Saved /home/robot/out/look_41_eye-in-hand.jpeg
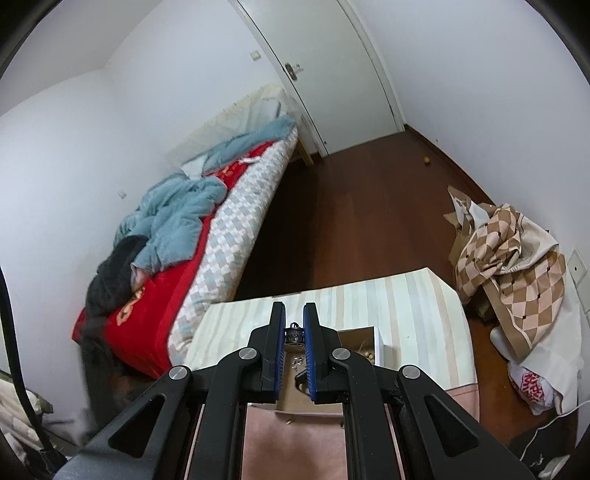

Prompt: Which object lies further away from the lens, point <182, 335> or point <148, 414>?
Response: It would be point <182, 335>.

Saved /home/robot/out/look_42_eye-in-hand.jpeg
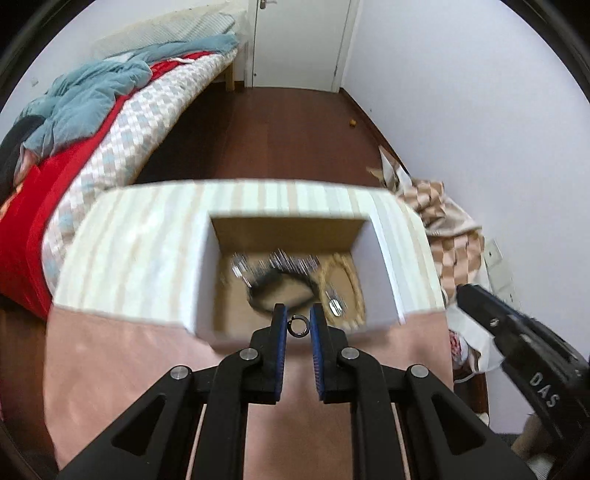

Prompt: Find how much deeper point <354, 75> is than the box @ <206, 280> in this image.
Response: Depth difference is 51.3 inches.

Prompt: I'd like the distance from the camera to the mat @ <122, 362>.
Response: Estimated at 7.0 inches.

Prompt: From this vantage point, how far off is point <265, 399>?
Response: Approximately 2.4 inches.

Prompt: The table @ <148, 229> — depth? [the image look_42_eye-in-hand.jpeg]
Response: I'd estimate 10.8 inches.

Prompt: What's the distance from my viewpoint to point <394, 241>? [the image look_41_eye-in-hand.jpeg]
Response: Depth: 40.9 inches.

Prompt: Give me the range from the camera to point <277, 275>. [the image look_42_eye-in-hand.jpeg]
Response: About 9.5 inches from the camera.

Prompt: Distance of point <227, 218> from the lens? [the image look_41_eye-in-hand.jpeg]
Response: The depth is 34.8 inches.

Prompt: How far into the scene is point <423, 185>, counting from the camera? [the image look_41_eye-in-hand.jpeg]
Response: 47.8 inches.

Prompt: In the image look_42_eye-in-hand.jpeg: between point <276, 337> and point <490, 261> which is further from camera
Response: Point <490, 261> is more distant.

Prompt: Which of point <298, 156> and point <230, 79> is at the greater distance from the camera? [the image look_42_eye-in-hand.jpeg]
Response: The more distant is point <230, 79>.

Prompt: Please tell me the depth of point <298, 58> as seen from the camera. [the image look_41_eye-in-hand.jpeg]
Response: Looks like 59.7 inches.

